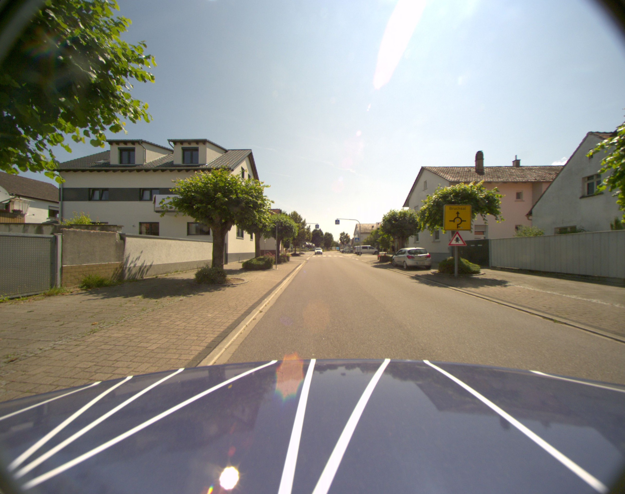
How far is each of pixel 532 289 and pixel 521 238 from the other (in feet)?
17.0

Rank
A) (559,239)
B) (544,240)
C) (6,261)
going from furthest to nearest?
1. (544,240)
2. (559,239)
3. (6,261)

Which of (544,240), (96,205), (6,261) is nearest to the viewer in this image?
(6,261)

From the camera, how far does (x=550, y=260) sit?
33.7ft

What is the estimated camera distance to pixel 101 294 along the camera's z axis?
6.75 m

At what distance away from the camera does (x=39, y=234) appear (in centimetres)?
829

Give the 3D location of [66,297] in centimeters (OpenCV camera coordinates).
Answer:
(-696, 135, 618)

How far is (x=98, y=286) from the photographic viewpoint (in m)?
7.12

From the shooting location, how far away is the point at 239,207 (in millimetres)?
8805

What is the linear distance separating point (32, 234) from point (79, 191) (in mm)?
13854

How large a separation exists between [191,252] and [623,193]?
15782 millimetres

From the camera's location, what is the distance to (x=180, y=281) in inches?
383

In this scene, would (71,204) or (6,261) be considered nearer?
(6,261)

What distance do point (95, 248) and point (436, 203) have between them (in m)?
14.5

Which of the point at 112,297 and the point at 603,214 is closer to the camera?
the point at 112,297

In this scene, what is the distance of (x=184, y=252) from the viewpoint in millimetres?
12050

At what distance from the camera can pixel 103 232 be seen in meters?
8.23

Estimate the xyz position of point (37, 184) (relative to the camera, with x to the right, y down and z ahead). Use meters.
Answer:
(-4.30, -1.00, 3.41)

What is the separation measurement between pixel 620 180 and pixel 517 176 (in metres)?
18.1

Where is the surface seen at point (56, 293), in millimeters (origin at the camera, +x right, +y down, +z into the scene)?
(-7096, 1210, 6062)

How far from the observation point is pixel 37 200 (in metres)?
23.1

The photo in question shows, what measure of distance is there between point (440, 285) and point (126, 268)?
1266 centimetres

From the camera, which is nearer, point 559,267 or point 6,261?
point 6,261
